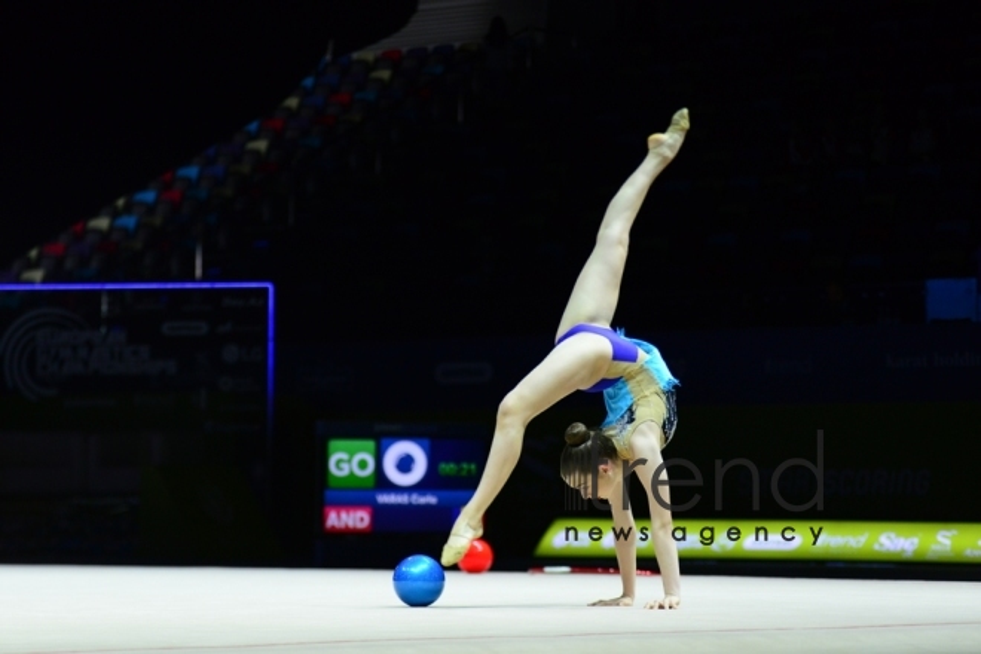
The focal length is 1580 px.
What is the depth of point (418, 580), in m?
7.984
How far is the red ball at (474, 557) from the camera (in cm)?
1211.7
